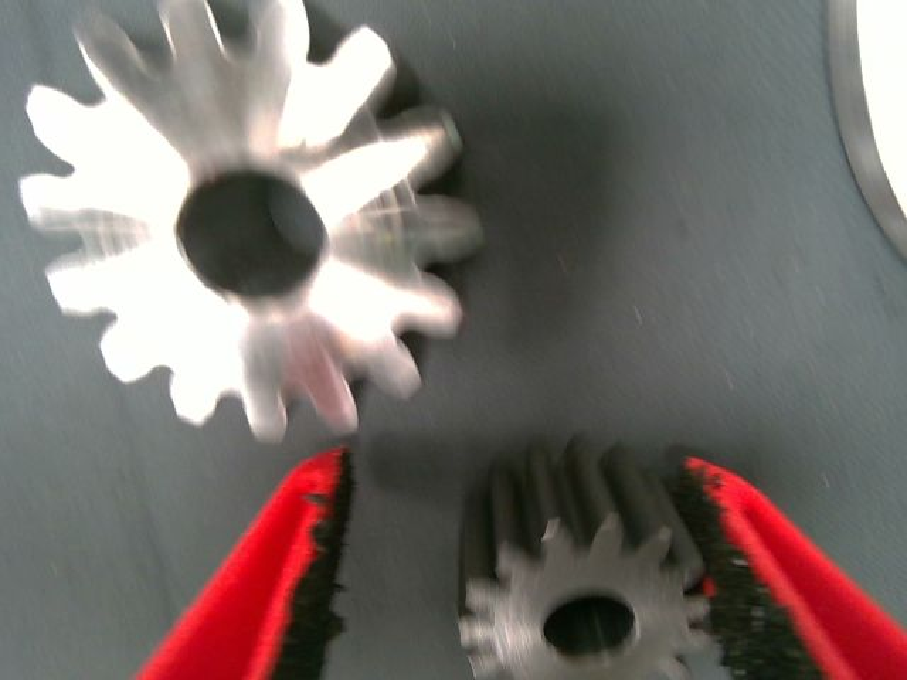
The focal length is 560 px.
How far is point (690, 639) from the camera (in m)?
0.084
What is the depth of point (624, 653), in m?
0.086
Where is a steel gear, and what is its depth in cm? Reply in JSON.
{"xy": [581, 560], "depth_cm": 8.2}
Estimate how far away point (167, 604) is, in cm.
12.2
